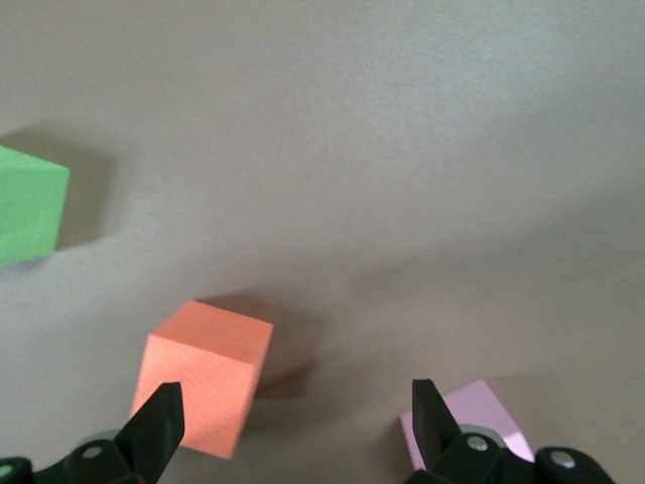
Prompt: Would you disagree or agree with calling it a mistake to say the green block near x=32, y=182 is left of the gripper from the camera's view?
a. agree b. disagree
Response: b

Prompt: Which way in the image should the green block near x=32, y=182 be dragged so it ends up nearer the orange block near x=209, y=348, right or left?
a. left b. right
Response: b

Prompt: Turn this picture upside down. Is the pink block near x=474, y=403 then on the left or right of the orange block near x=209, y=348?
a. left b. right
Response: a

